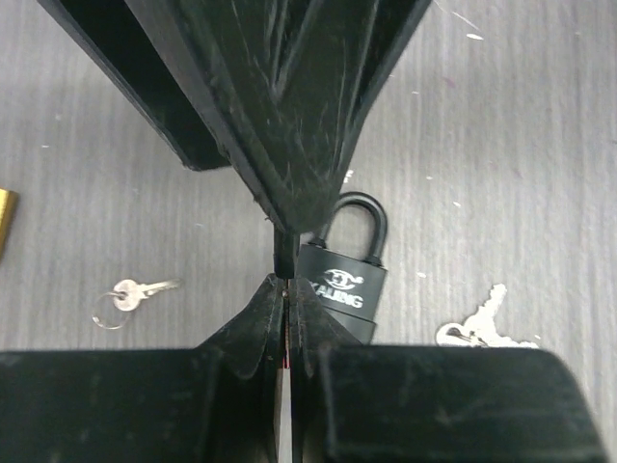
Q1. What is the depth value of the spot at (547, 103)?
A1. Approx. 27.0 cm

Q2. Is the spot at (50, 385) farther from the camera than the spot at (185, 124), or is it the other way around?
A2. The spot at (185, 124)

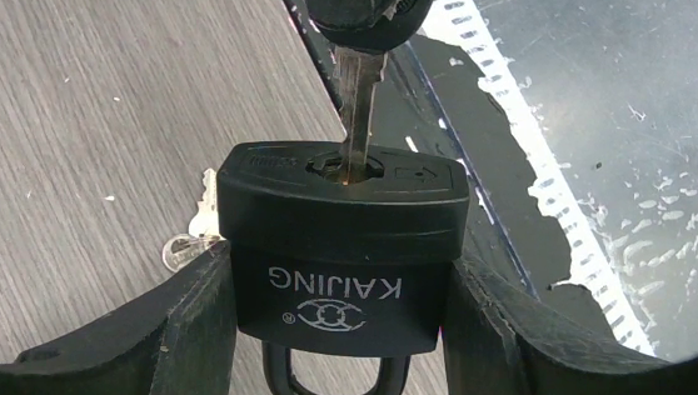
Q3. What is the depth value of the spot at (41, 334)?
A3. Approx. 22.7 cm

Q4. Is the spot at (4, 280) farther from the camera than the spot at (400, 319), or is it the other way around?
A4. The spot at (4, 280)

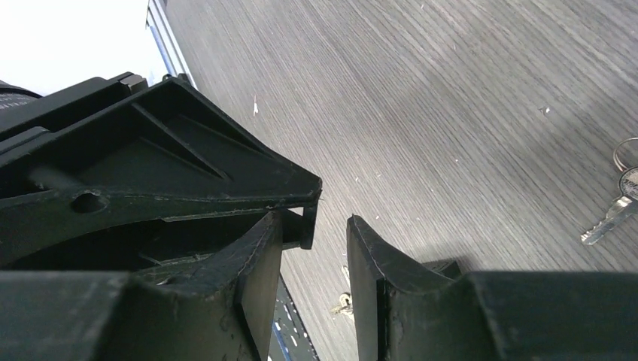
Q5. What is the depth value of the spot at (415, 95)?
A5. Approx. 21.1 cm

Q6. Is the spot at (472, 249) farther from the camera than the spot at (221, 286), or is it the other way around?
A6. The spot at (472, 249)

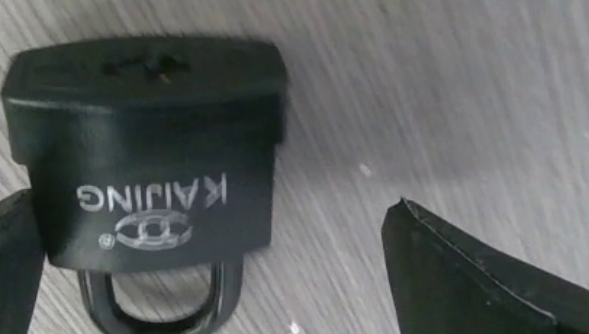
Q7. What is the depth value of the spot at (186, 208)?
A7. Approx. 13.2 cm

